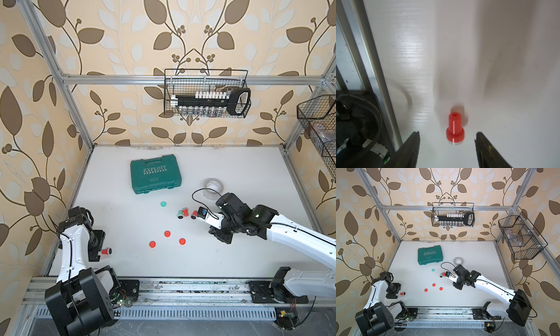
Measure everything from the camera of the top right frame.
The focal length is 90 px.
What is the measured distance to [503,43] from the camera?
0.325ft

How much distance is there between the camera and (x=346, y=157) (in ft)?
0.385

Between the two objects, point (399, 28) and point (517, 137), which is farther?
point (517, 137)

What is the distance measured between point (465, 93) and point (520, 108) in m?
0.082

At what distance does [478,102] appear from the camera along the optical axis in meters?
0.128

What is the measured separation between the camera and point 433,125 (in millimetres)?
143

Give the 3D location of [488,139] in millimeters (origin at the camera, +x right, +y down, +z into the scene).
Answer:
(69, 87, 157)

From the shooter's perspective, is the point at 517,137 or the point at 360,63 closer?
the point at 360,63

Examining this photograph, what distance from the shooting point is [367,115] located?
0.386 feet

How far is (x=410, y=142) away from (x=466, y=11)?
0.120m

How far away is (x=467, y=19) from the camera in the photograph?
0.090m

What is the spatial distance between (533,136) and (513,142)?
0.033 metres

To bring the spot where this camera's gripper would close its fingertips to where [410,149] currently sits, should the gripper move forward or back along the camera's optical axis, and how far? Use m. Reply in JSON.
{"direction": "back", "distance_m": 0.019}

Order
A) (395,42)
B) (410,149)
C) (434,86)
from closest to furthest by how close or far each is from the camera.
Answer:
(410,149)
(395,42)
(434,86)

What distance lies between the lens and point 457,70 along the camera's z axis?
0.361 feet

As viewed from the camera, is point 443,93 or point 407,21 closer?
point 407,21

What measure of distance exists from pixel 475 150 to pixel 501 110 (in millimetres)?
87

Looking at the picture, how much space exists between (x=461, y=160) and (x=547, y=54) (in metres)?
0.203

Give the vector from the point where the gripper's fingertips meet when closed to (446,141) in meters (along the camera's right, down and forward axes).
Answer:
(-0.003, 0.041, 0.063)

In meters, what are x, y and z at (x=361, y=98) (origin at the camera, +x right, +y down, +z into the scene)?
(-0.100, 0.016, 0.107)

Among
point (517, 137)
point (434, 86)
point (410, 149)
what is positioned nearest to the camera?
point (410, 149)

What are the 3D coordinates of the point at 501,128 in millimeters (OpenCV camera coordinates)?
(84, 66, 147)

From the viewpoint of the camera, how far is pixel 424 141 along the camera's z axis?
157 mm

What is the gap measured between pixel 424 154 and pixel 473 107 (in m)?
0.126

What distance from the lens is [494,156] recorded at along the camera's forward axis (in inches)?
2.53

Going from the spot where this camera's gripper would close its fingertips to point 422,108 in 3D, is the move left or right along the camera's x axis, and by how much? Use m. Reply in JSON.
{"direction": "left", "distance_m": 0.035}

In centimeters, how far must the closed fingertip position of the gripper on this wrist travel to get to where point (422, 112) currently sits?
5.4
